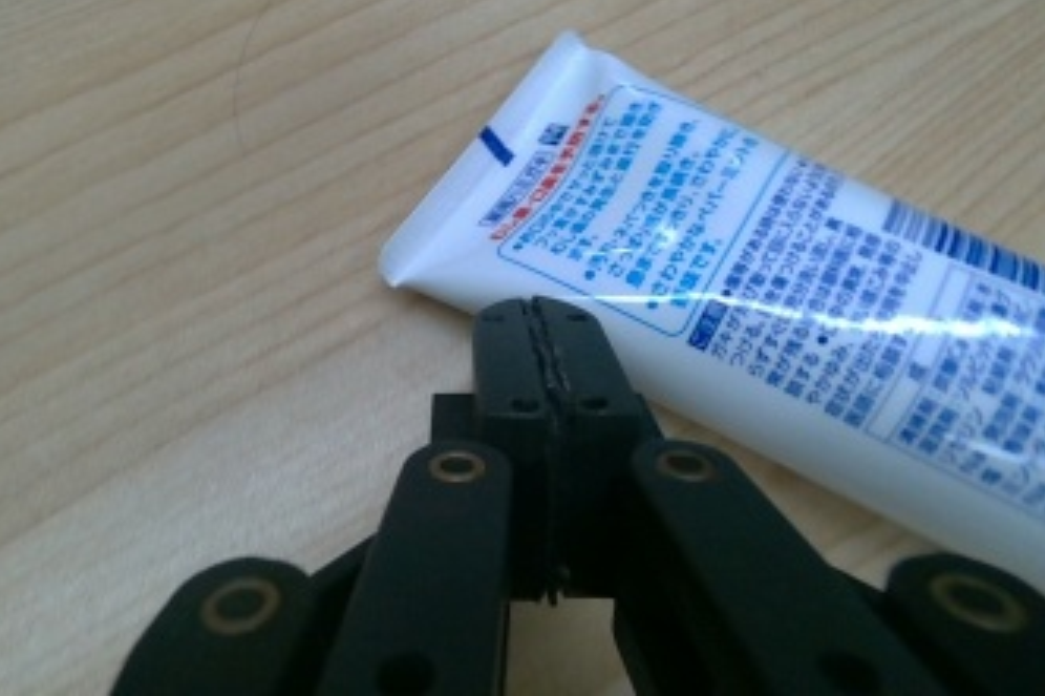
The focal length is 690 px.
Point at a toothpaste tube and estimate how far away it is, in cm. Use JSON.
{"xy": [797, 303], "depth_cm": 10.9}
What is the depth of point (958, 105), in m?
0.139
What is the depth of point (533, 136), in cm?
12.9
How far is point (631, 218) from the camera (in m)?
0.119
